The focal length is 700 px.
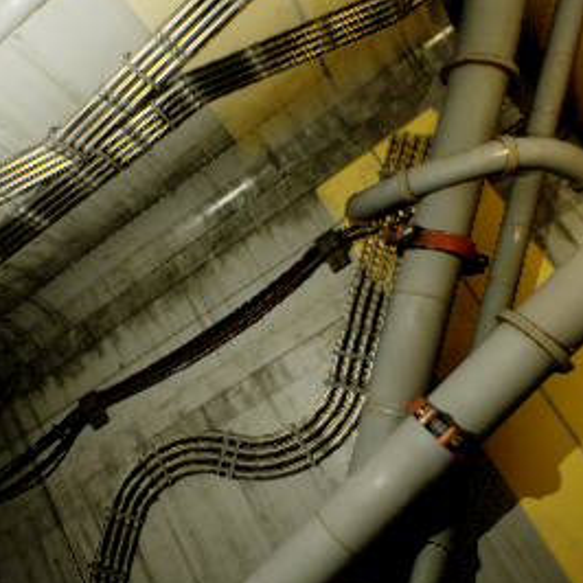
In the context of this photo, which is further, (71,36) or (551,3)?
(551,3)

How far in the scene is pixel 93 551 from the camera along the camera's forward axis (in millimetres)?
6895

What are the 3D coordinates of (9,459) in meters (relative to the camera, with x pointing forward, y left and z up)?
(7.44, 3.21, -1.91)

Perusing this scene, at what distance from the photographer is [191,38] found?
5467 millimetres

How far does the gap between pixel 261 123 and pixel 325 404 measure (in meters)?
2.81

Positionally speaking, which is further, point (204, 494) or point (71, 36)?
point (204, 494)

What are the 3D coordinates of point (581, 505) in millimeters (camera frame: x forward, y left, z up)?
(5883, -2311, -1769)

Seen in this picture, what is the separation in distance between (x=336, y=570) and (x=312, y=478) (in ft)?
4.57

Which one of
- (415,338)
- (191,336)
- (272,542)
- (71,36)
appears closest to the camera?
(71,36)

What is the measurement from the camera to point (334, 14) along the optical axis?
20.6ft

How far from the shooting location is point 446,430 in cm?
495

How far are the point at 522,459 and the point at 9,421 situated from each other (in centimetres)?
535

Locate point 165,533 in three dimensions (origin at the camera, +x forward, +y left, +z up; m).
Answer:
(6.74, 1.29, -2.45)

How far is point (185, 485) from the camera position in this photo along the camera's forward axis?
6811mm

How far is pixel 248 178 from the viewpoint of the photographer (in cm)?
740

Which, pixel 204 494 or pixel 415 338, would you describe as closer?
pixel 415 338

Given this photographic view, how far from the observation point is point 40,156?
219 inches

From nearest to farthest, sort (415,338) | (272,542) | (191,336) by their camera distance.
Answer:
(415,338), (272,542), (191,336)

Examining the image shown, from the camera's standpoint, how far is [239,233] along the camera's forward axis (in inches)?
289

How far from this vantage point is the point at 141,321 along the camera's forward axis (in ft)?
24.3

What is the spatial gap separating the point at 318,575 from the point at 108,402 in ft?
10.3

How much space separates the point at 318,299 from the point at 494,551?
108 inches

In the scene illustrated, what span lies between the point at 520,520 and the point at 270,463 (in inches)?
86.5
